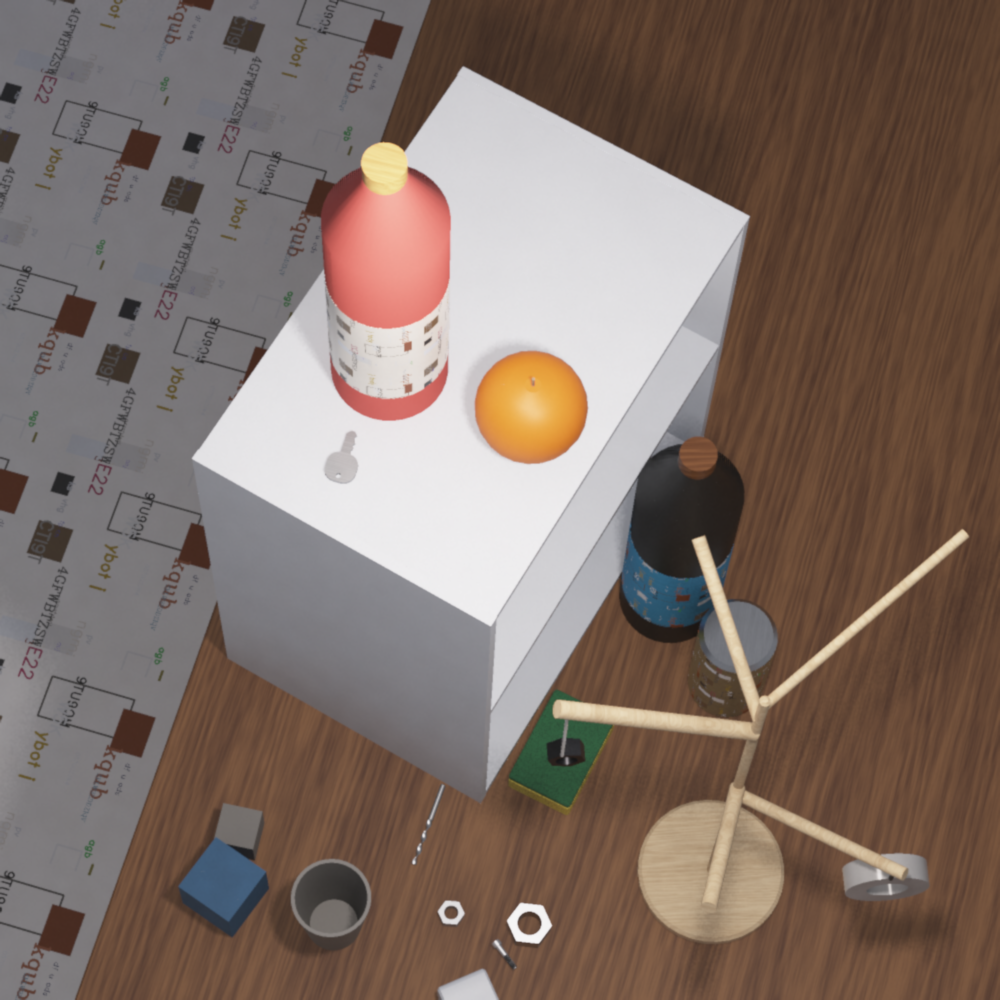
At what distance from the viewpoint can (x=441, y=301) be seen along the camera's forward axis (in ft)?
6.877

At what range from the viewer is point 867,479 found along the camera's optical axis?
8.830ft

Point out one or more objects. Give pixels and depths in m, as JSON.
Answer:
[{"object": "sponge", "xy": [548, 778], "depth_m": 2.547}]

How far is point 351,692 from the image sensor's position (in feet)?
8.190

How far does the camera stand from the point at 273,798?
8.410 feet

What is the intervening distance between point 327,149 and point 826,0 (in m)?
0.932

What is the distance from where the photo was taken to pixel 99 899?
3286 mm

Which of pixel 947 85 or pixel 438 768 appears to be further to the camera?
pixel 947 85

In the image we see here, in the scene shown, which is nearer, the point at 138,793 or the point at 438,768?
the point at 438,768

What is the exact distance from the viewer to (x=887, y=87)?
112.17 inches

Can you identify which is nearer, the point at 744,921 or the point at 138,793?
the point at 744,921

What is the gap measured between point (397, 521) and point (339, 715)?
0.416m

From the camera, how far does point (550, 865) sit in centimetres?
254.6

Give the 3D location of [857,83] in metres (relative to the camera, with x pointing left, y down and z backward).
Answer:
(-0.339, -0.395, -2.850)

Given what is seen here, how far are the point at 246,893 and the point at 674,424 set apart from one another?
1.867ft

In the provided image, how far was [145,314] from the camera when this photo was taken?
356.3 centimetres

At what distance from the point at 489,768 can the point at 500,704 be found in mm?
59

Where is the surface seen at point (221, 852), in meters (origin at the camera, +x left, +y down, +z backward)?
(0.231, 0.292, -2.491)
